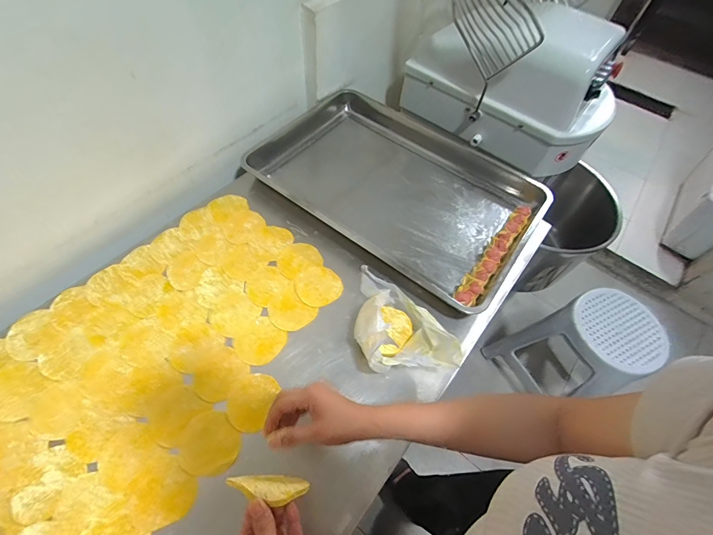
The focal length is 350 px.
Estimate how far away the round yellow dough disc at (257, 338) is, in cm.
58.2
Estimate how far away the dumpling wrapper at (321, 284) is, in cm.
64.6
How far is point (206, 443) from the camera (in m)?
0.492
